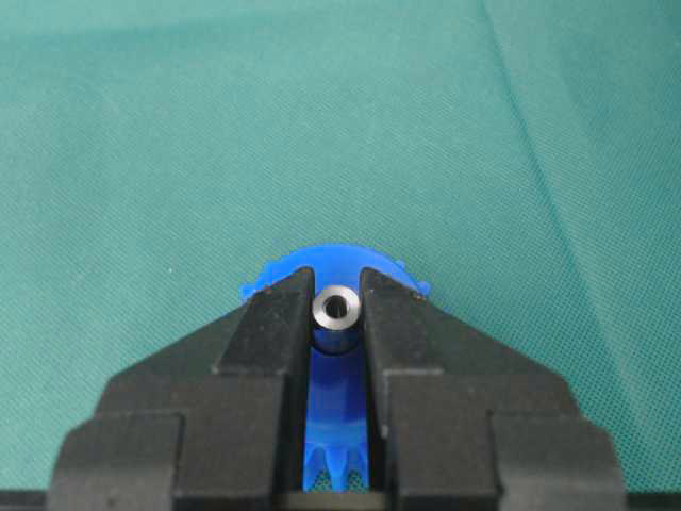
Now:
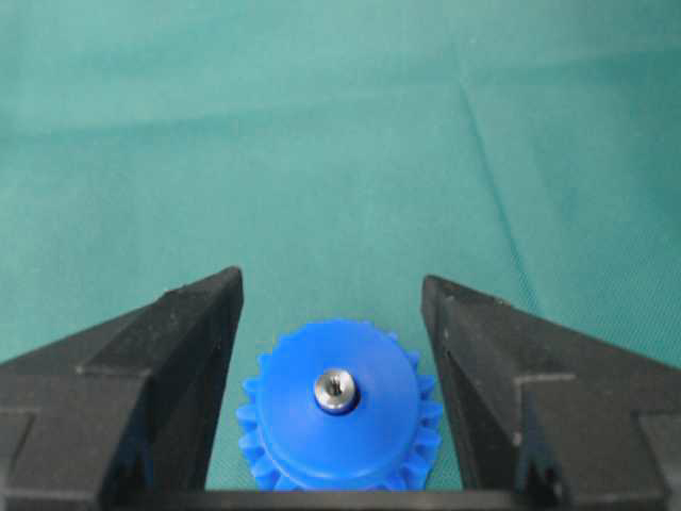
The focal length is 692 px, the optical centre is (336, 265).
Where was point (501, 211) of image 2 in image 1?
[523, 128]
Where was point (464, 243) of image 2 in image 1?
[480, 164]
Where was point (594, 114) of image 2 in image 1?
[628, 21]
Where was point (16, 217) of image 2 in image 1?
out of view
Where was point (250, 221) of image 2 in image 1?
[236, 139]
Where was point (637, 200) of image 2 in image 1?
[679, 117]
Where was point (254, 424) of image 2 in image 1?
hidden
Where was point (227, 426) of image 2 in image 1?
hidden
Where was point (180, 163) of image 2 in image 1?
[156, 74]
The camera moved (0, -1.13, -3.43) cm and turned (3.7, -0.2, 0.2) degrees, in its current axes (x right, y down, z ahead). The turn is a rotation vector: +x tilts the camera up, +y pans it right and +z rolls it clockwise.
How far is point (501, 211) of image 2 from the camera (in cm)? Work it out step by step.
Same point in image 1: (523, 128)
Lens distortion: small
Without the rotation = (523, 128) rotated by (-3.7, 0.2, -0.2) degrees = (523, 173)
Parallax in y = 173 - 211 = -38 px
Pixels from centre = 173 - 265 = -92 px
Depth = (focal length × move down - pixels from centre × move ahead) / parallax = (692 × (-1.13) - (-92) × (-3.43)) / (-38) = (-781.96 - 315.56) / (-38) = -1097.52 / (-38) = 28.9 cm
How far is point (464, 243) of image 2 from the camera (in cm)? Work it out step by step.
Same point in image 1: (480, 164)
Lens distortion: small
Without the rotation = (480, 164) rotated by (-3.7, 0.2, -0.2) degrees = (481, 209)
Parallax in y = 209 - 243 = -34 px
Pixels from centre = 209 - 265 = -56 px
Depth = (focal length × move down - pixels from centre × move ahead) / parallax = (692 × (-1.13) - (-56) × (-3.43)) / (-34) = (-781.96 - 192.08) / (-34) = -974.04 / (-34) = 28.6 cm
